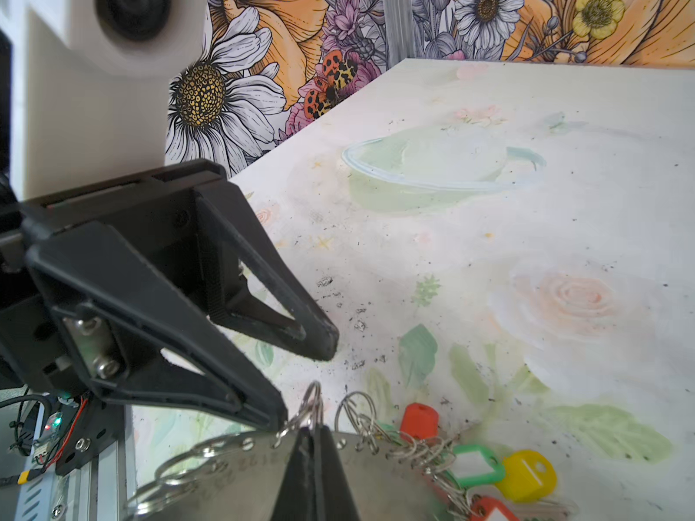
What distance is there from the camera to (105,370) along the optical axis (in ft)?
0.301

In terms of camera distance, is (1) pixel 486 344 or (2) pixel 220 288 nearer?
(2) pixel 220 288

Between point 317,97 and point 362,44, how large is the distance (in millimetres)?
144

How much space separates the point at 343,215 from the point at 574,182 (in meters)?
0.242

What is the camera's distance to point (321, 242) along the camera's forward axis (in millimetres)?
371

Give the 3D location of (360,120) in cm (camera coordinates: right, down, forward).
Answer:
(1.9, -24.1, 55.9)

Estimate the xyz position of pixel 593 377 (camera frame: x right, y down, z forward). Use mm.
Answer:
(160, 73, 211)

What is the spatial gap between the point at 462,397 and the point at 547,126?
340 millimetres

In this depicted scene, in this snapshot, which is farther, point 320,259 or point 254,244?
point 320,259

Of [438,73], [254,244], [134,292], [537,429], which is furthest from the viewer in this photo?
[438,73]

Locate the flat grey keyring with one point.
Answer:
(229, 483)

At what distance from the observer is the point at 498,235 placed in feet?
1.004

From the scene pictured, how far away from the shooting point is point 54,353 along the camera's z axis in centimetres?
9.5

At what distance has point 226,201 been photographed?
0.118 metres

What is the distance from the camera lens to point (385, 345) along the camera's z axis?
0.260 meters

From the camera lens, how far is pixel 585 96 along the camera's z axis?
1.351ft

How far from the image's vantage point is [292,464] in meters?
0.069

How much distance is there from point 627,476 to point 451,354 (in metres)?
0.106
